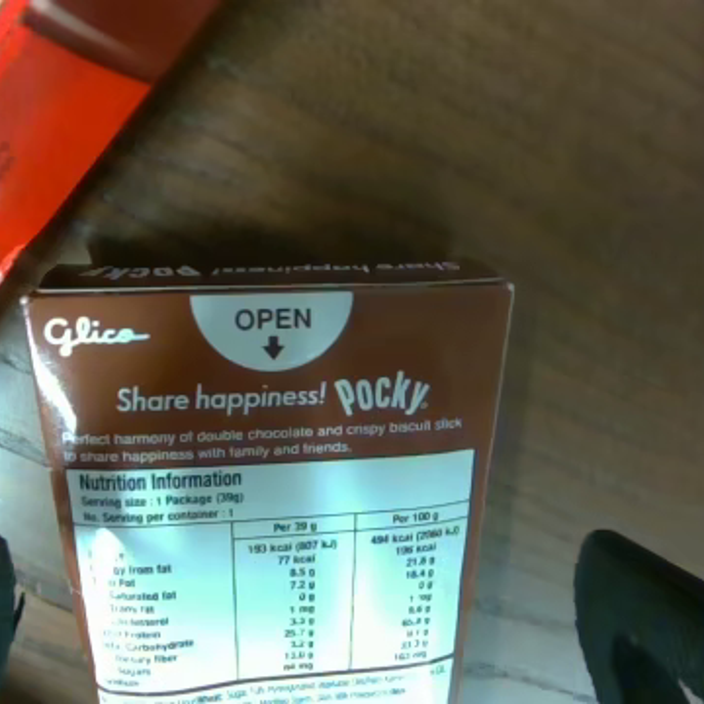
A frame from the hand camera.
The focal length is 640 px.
> Is 60 mm more than the distance from the fingertips to the box at (266, 394)? (Y/N)
Y
